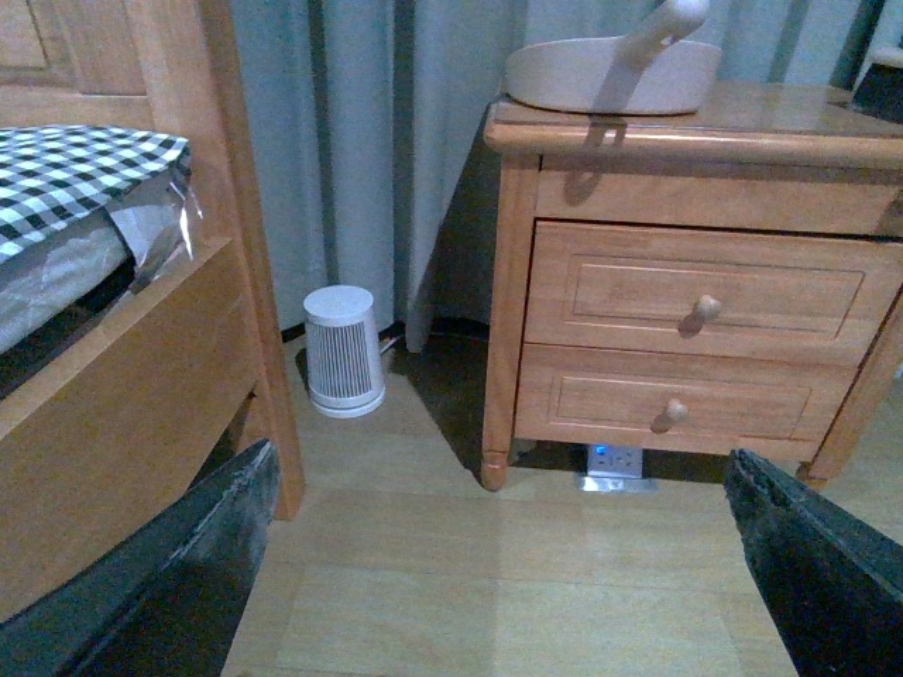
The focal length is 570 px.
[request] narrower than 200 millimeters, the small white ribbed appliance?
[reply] yes
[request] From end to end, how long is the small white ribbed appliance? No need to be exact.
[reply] 220 millimeters
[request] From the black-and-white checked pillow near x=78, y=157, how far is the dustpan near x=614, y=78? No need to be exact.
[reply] 453 millimeters
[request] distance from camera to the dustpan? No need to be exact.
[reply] 526 millimeters
